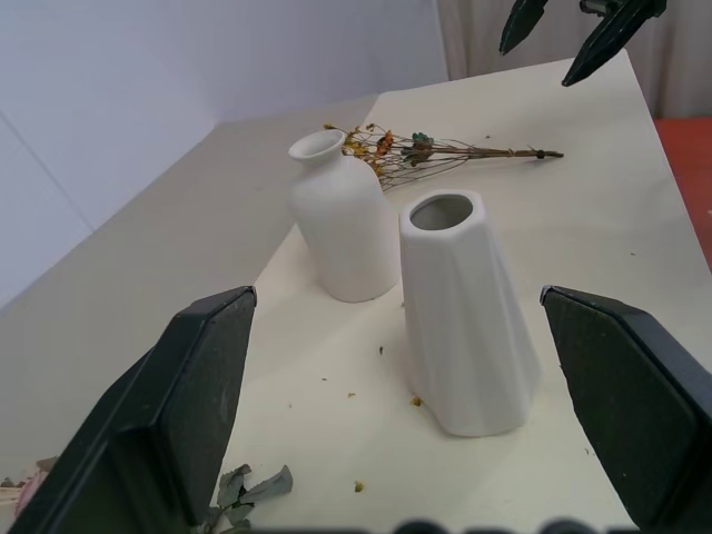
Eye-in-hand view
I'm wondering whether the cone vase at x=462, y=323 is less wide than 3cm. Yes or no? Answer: no
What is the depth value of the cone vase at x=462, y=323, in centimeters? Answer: 23.3
